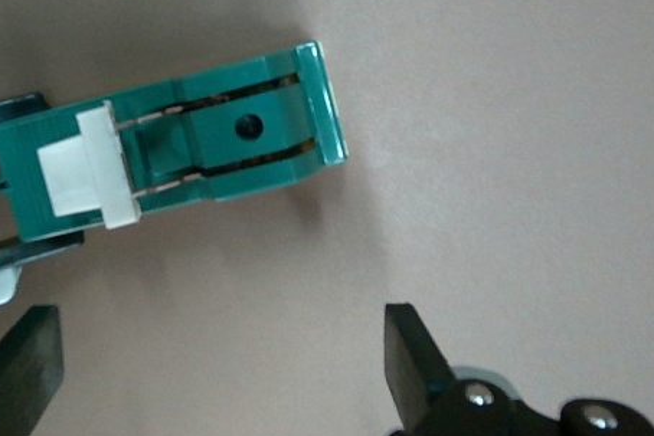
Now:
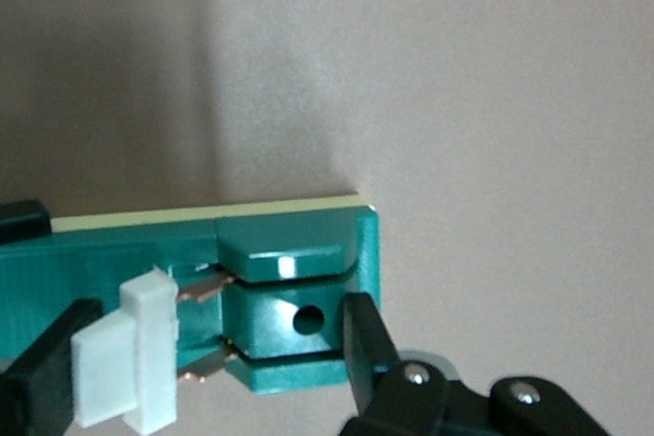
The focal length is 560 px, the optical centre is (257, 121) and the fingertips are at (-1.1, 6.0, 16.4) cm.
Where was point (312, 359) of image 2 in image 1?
[261, 163]
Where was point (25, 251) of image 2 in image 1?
[23, 120]
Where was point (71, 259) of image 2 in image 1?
[59, 121]
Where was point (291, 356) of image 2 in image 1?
[241, 161]
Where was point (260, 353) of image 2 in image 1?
[211, 163]
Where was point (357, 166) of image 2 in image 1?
[310, 13]
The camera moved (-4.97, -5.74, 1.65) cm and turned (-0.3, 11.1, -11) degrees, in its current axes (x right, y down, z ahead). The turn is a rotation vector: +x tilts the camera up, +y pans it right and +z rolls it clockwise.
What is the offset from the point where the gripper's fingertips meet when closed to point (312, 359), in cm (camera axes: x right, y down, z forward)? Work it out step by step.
Same point in image 1: (261, 163)
Lens distortion: small
Corrected for the turn = (261, 163) rotated by (0.3, -11.1, 11) degrees = (144, 150)
Parallax in y = 150 - 359 = -209 px
Pixels from centre = 150 - 121 = 29 px
Depth = (focal length * move down - pixels from centre * move ahead) / parallax = (560 * (-5.74) - 29 * 1.65) / (-209) = (-3214.4 - 47.85) / (-209) = -3262.25 / (-209) = 15.6 cm
Right of the camera = (x - centre x) * depth / focal length = (312 - 257) * 15.6 / 560 = 1.5 cm
Down from the camera = (y - centre y) * depth / focal length = (359 - 121) * 15.6 / 560 = 6.6 cm
Offset = (right, down, depth) - fingertips = (1.5, 6.6, 15.6) - (-1.1, 6.0, 16.4) = (2.6, 0.6, -0.8) cm
Between the fingers? maybe
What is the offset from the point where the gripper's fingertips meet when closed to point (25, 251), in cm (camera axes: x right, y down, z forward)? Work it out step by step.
Same point in image 1: (23, 120)
Lens distortion: small
Corrected for the turn = (23, 120) rotated by (0.3, -11.1, 11) degrees = (-111, 56)
Parallax in y = 56 - 251 = -195 px
Pixels from centre = 56 - 121 = -65 px
Depth = (focal length * move down - pixels from centre * move ahead) / parallax = (560 * (-5.74) - (-65) * 1.65) / (-195) = (-3214.4 - (-107.25)) / (-195) = -3107.15 / (-195) = 15.9 cm
Right of the camera = (x - centre x) * depth / focal length = (25 - 257) * 15.9 / 560 = -6.6 cm
Down from the camera = (y - centre y) * depth / focal length = (251 - 121) * 15.9 / 560 = 3.7 cm
Offset = (right, down, depth) - fingertips = (-6.6, 3.7, 15.9) - (-1.1, 6.0, 16.4) = (-5.5, -2.3, -0.5) cm
Between the fingers? no
